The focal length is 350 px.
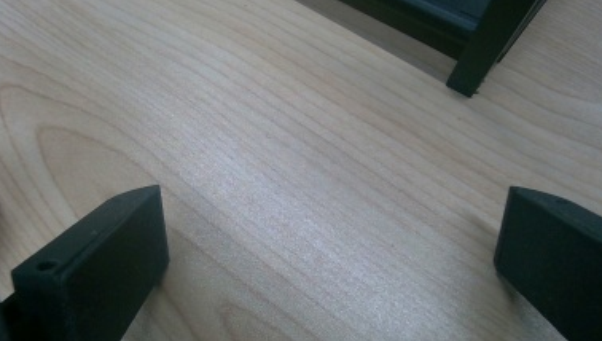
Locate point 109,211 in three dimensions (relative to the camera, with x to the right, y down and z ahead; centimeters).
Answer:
(-4.2, 0.9, 7.5)

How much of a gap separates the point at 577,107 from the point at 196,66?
0.589 ft

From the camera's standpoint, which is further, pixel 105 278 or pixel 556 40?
pixel 556 40

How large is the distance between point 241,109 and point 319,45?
0.178 feet

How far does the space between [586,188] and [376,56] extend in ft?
0.35

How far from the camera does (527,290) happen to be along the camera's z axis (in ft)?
0.28

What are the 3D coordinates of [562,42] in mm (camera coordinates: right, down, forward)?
(136, -67, 181)

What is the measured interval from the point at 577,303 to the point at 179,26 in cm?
19.0

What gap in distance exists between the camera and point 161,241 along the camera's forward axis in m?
0.09

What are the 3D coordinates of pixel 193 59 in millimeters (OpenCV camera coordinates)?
(-52, -53, 167)

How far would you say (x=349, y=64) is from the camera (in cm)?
16.9

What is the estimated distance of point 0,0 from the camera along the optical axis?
183 mm

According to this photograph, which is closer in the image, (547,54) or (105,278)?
(105,278)

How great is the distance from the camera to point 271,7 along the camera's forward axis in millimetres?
187

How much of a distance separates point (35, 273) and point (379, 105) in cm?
13.6

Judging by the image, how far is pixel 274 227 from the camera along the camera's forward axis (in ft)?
0.42

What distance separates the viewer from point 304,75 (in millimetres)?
166

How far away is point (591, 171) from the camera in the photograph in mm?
145

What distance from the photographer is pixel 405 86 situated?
16.1 cm

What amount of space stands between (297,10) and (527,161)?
0.441 ft

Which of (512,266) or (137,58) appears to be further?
(137,58)
